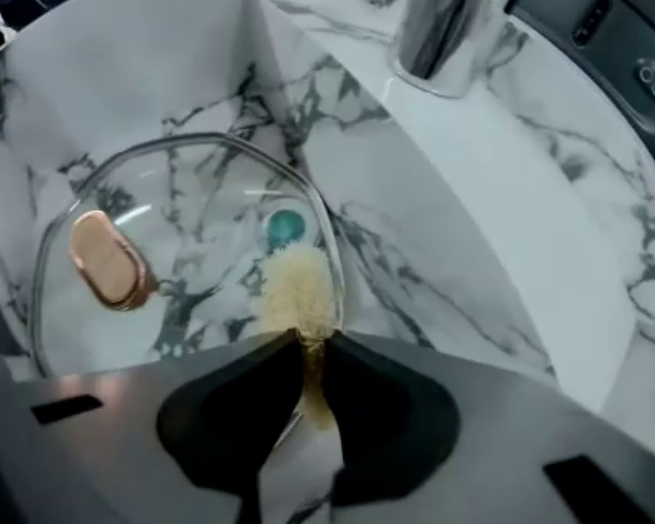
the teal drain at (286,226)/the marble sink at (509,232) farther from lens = the teal drain
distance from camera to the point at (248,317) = 0.175 m
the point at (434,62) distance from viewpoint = 0.075 m
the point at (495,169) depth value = 0.079 m
